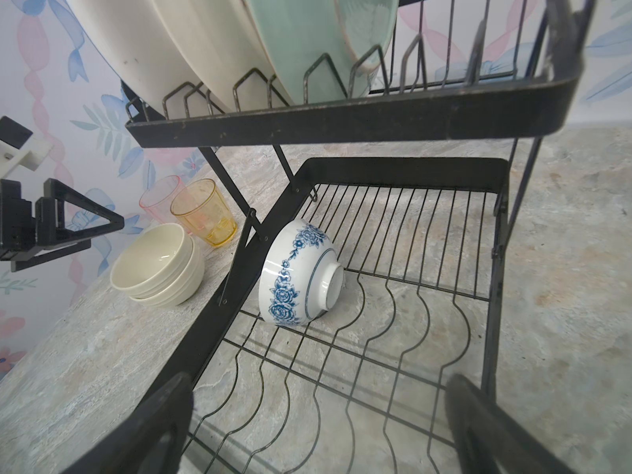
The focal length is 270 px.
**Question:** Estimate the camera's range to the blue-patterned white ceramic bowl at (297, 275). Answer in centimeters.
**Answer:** 24.8

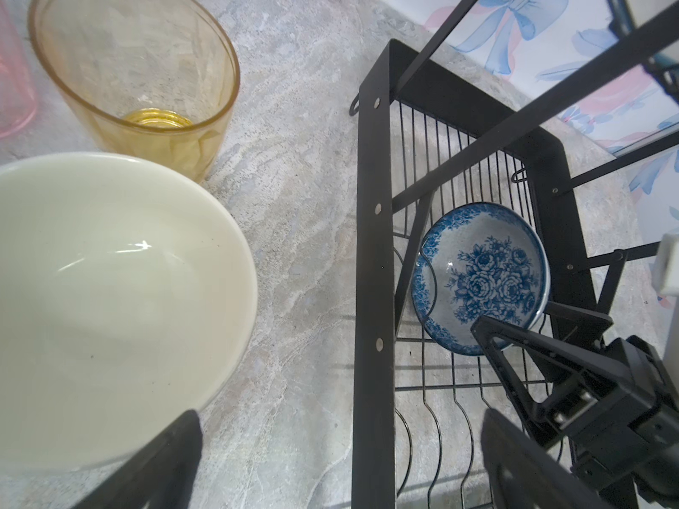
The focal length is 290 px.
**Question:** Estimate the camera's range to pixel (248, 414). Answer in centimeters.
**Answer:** 19.9

